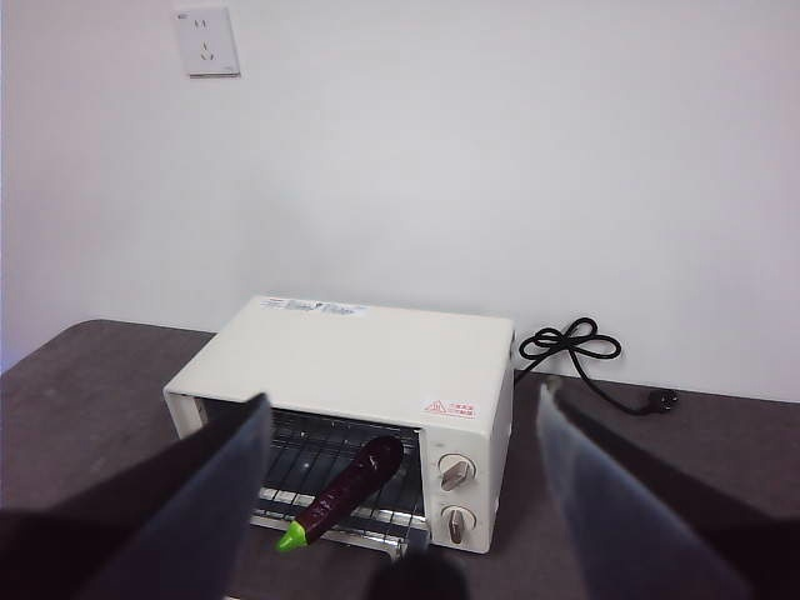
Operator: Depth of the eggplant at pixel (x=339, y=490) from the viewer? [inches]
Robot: 23.2 in.
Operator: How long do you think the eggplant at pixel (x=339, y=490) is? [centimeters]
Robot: 15.5 cm.
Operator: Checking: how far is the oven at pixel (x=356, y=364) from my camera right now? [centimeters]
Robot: 63.3 cm.
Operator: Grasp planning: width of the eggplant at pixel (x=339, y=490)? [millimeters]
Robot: 38 mm.
